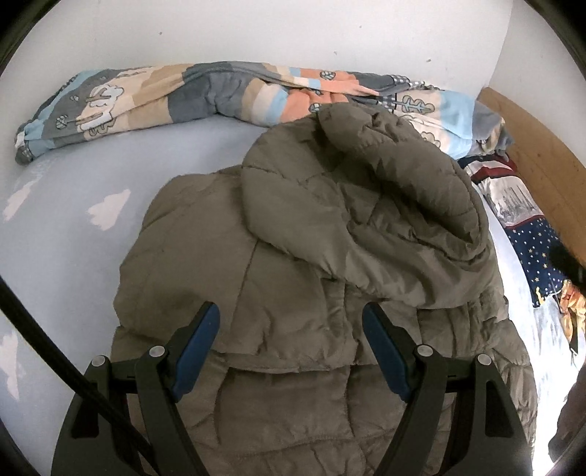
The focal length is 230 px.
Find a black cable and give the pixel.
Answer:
[36,329]

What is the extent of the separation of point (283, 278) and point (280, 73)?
54.8 centimetres

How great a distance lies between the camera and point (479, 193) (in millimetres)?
529

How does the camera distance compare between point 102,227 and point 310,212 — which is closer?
point 310,212

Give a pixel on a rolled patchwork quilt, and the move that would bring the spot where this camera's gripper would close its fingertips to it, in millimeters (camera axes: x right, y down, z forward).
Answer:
[219,91], offset (-160, -378, 274)

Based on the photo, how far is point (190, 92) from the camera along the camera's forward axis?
15.27 inches

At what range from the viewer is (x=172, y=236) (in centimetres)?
16.6

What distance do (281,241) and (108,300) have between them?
0.199 metres

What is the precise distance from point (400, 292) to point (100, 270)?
309mm

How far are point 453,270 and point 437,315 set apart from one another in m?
0.042

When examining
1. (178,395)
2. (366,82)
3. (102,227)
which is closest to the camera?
(178,395)

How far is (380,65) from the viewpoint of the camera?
0.689 m

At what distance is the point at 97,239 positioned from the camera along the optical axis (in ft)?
0.718

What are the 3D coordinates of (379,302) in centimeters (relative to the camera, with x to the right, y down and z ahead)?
(6.5, 4.3, 15.2)

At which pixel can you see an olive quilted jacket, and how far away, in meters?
(311, 256), 0.156 meters

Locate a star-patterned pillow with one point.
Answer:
(527, 227)

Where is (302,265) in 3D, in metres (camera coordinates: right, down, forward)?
(0.008, 0.015, 0.158)

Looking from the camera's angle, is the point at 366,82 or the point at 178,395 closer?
the point at 178,395

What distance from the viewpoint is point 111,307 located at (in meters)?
0.173

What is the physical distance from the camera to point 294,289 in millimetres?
148

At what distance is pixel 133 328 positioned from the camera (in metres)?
0.133
